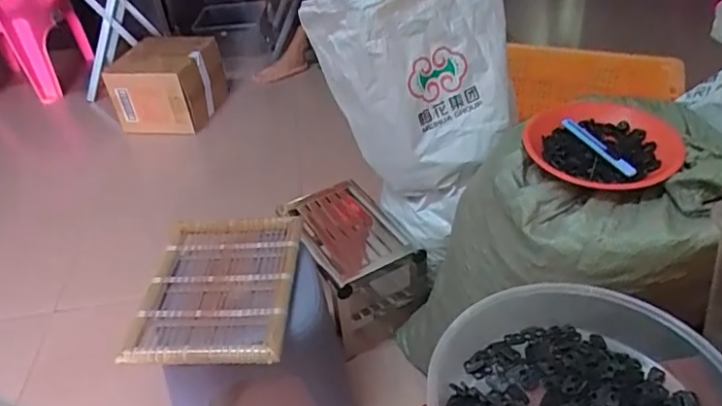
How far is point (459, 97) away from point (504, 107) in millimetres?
87

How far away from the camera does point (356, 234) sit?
124.3cm

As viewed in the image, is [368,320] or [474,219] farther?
[368,320]

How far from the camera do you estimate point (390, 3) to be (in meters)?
0.950

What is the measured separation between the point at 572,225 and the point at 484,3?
0.504m

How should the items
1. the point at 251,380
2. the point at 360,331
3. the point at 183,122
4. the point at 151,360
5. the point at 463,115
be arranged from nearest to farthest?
the point at 151,360
the point at 251,380
the point at 463,115
the point at 360,331
the point at 183,122

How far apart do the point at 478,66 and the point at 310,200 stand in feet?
1.606

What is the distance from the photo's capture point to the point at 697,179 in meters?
0.662

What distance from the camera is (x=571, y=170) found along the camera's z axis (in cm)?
74.3

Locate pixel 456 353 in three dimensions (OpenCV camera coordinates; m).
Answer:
(0.081, 0.126, 0.471)

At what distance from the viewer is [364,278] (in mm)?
1090

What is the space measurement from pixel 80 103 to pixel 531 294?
2453 millimetres

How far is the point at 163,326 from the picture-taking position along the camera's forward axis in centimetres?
85.1

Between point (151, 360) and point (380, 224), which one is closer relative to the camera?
point (151, 360)

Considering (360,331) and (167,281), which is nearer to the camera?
(167,281)

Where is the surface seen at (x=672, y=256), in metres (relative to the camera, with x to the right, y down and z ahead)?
(0.354, 0.061, 0.634)

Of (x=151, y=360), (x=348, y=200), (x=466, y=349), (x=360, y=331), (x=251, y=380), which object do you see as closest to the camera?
(x=466, y=349)

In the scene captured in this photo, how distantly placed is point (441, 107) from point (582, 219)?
16.04 inches

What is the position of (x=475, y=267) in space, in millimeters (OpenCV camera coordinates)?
(167, 94, 817)

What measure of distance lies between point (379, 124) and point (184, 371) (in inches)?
22.19

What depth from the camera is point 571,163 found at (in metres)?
0.747

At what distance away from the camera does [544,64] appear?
1.561 meters

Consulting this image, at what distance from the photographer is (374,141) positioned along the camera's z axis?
45.73 inches
